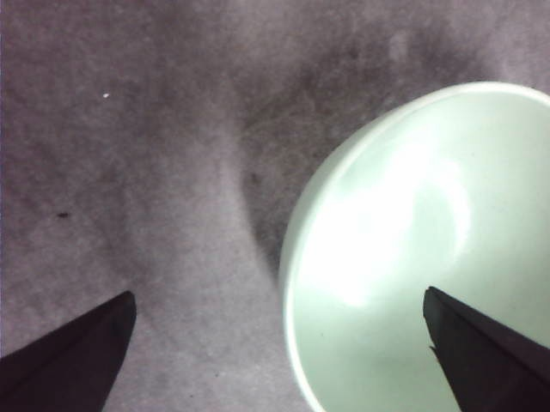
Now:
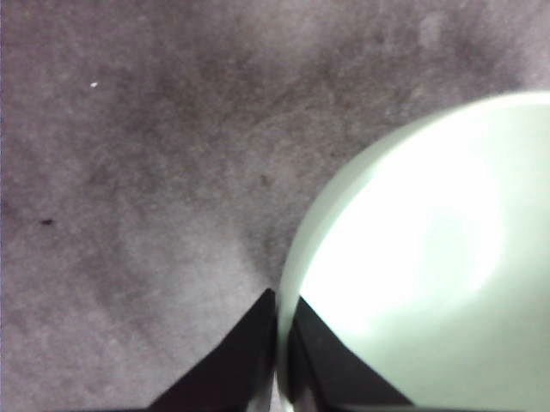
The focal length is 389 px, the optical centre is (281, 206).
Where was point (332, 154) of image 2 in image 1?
[314, 154]
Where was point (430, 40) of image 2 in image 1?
[399, 54]
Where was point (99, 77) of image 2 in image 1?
[110, 89]
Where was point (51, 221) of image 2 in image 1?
[67, 214]
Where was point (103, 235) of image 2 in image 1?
[112, 227]
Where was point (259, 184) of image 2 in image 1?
[249, 181]
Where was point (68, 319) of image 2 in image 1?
[80, 303]
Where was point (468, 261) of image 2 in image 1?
[443, 252]
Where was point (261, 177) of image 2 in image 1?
[251, 175]
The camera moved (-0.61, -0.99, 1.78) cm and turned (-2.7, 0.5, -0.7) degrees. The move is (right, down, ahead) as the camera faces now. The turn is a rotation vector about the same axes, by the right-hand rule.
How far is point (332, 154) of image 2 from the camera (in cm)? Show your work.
Same point in image 1: (314, 154)
Lens distortion: small
Corrected for the turn = (314, 154) rotated by (2.7, -0.5, 0.7) degrees = (312, 136)
Shift in x = 312 − 332 = -20 px
Pixels from centre = 312 − 281 = 31 px
Depth = (focal length × move right − pixels from centre × move ahead) ÷ shift = (389 × (-0.61) − 31 × 1.78) ÷ (-20) = (-237.29 − 55.18) ÷ (-20) = -292.47 ÷ (-20) = 14.6 cm
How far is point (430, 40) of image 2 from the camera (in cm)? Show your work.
Same point in image 1: (399, 54)
Lens distortion: small
Corrected for the turn = (399, 54) rotated by (2.7, -0.5, 0.7) degrees = (400, 34)
Shift in x = 400 − 430 = -30 px
Pixels from centre = 400 − 281 = 119 px
Depth = (focal length × move right − pixels from centre × move ahead) ÷ shift = (389 × (-0.61) − 119 × 1.78) ÷ (-30) = (-237.29 − 211.82) ÷ (-30) = -449.11 ÷ (-30) = 15.0 cm
